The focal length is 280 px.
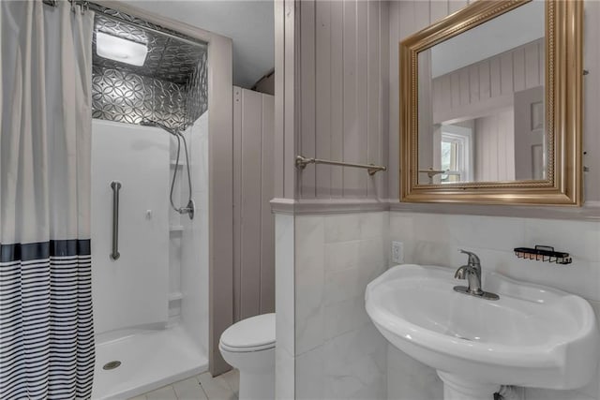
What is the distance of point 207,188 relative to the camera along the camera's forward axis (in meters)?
2.04

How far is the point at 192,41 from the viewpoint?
1979 millimetres

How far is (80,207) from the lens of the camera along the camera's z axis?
1.31m

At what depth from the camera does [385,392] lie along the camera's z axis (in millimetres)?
1363

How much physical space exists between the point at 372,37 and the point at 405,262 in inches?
41.7

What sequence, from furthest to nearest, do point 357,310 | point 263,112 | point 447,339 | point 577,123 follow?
point 263,112
point 357,310
point 577,123
point 447,339

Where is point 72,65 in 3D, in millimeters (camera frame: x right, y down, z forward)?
(-1052, -625, 1306)

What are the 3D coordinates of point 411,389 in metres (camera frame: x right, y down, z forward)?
(0.50, 0.85, 1.26)

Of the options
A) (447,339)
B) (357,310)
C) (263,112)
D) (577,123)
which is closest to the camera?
(447,339)

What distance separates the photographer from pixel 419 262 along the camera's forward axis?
1.26 metres

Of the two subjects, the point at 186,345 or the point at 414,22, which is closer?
the point at 414,22

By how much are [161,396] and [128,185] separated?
1.55 m

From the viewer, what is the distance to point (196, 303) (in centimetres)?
228

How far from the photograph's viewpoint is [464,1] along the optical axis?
1.10 m

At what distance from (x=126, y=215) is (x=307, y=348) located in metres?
1.98

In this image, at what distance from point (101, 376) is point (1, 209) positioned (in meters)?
1.33

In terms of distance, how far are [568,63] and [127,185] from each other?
8.79ft

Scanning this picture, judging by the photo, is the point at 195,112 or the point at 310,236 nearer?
the point at 310,236

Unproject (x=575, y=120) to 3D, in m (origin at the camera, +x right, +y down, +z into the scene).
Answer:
(0.81, -0.24, 0.83)

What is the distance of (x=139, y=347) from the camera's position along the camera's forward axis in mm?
2221

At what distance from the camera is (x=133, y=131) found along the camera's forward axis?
232 cm

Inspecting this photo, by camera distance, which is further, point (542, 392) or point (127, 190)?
point (127, 190)

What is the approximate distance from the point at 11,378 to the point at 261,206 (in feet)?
4.98
